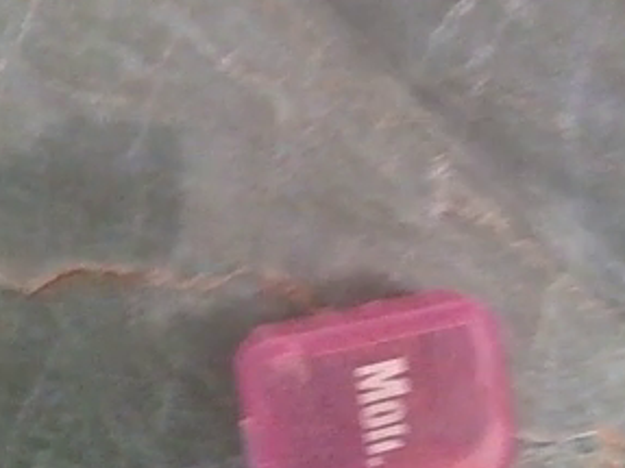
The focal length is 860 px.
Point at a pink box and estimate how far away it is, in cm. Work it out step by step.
Pixel: (373, 403)
Edges: (244, 441), (506, 376)
Size in pixels = sqrt((506 - 244)^2 + (441 - 376)^2) = 270 px
Real size: about 4.0 cm
Distance from the camera = focal length * real size / size in pixels = 860 * 4.0 / 270 = 12.7 cm
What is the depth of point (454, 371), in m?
0.128
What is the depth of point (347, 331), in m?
0.125
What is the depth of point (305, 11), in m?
0.148
